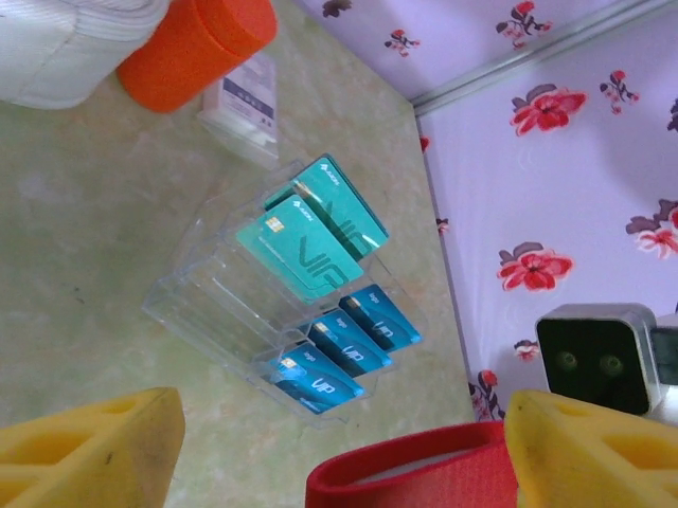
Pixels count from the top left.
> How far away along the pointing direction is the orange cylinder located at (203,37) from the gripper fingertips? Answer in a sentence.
The approach depth from the fingertips to the orange cylinder located at (203,37) is about 21.3 cm.
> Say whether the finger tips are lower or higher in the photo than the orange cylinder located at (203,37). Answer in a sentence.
The finger tips are lower in the photo.
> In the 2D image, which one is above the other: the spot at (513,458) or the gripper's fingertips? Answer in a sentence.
The gripper's fingertips appear above the spot at (513,458) in the 2D image.
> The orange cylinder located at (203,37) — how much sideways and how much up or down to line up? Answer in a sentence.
Aligning the claw with the orange cylinder located at (203,37) in the tool frame takes 8.7 cm to the left and 6.5 cm up.
